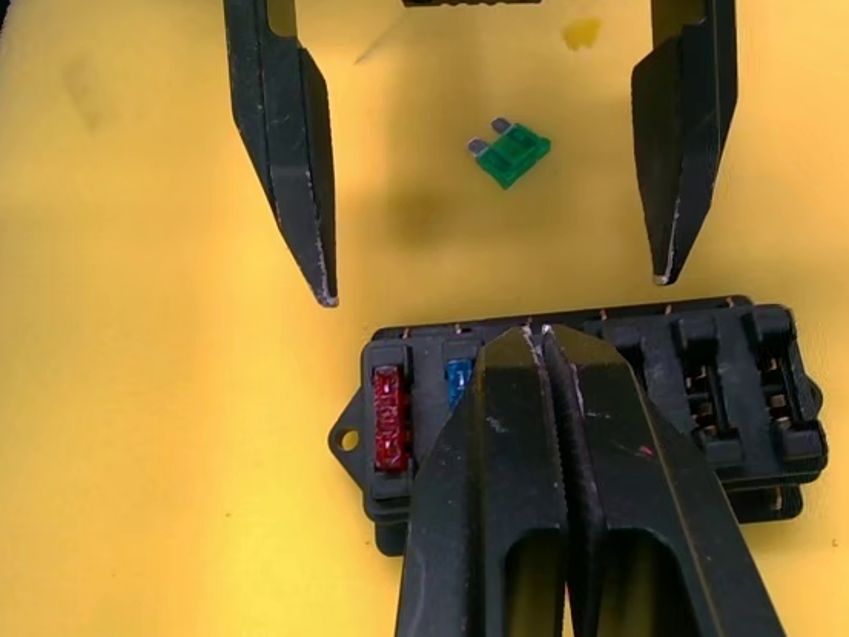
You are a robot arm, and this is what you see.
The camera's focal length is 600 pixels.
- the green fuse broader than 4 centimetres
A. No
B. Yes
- A
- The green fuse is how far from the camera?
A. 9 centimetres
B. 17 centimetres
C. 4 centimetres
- B
